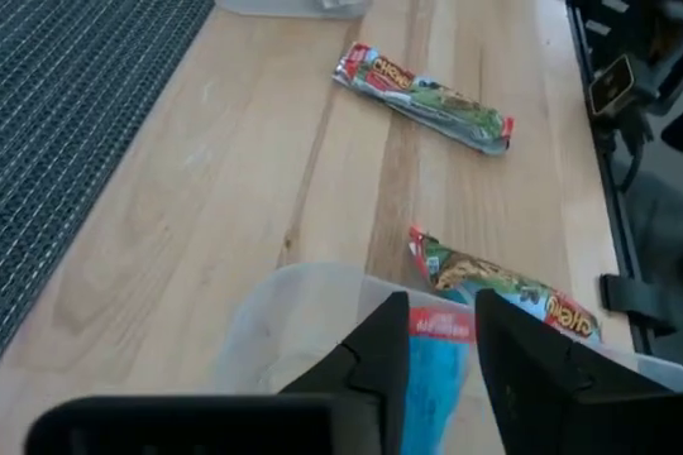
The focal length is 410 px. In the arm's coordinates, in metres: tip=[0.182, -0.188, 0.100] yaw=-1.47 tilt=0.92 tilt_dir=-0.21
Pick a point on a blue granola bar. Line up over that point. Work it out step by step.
Blue granola bar: at (435, 370)
Going straight down, the gripper lands at: (339, 373)
Offset right in the image ≈ 0.015 m
Offset up in the image ≈ -0.011 m
Image right, in the arm's axes = (cos(yaw), sin(yaw)) = (cos(-1.47), sin(-1.47)) = (0.101, -0.995)
Image up, in the arm's axes = (-sin(yaw), cos(yaw)) = (0.995, 0.101)
Move = offset right · image right + offset up · image up = 0.015 · (0.101, -0.995) + (-0.011) · (0.995, 0.101) = (-0.009, -0.016) m
New position = tip + move = (0.182, -0.188) + (-0.009, -0.016) = (0.173, -0.204) m
Distance to move = √((-0.009)² + (-0.016)²) = 0.018 m
Lined up to begin with (within 0.02 m)? 0.018 < 0.02, so yes
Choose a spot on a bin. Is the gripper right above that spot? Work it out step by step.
Bin: at (297, 321)
Going straight down, the gripper lands at: (339, 373)
Offset right in the image ≈ -0.023 m
Offset up in the image ≈ 0.023 m
Image right, in the arm's axes = (cos(yaw), sin(yaw)) = (cos(-1.47), sin(-1.47)) = (0.101, -0.995)
Image up, in the arm's axes = (-sin(yaw), cos(yaw)) = (0.995, 0.101)
Move = offset right · image right + offset up · image up = -0.023 · (0.101, -0.995) + 0.023 · (0.995, 0.101) = (0.021, 0.025) m
New position = tip + move = (0.182, -0.188) + (0.021, 0.025) = (0.203, -0.163) m
Distance to move = √(0.021² + 0.025²) = 0.033 m
Lined up (within 0.02 m)? 0.033 ≥ 0.02, so no
